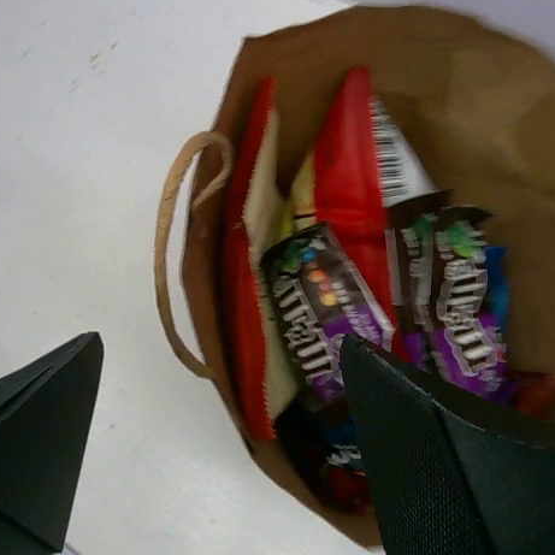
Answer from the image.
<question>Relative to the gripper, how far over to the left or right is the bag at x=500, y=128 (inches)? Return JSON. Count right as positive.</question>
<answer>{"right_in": 6.0}</answer>
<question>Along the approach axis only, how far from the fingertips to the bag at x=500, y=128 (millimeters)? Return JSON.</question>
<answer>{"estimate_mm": 145}</answer>
